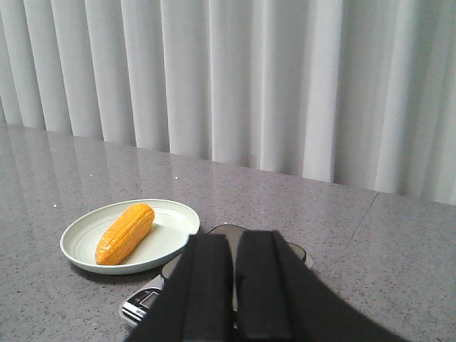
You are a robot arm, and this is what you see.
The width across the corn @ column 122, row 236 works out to 5 centimeters.
